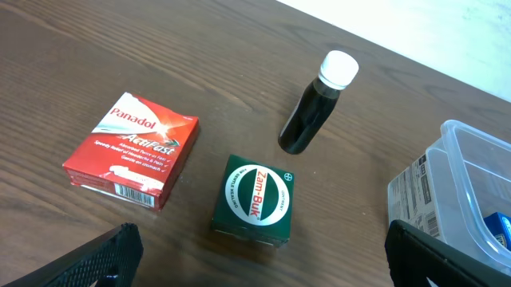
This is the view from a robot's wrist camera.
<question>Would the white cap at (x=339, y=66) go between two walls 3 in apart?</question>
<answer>yep</answer>
